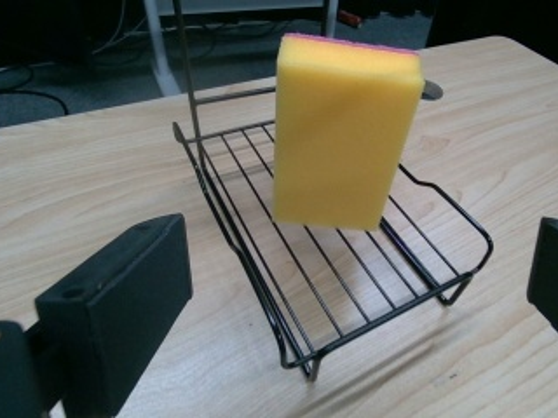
The yellow sponge at [349, 84] is at a depth of 176 mm.
Edge to edge, the yellow sponge at [349, 84] spans 65 mm.
The camera depth at the rack at [337, 279] is 265 mm.
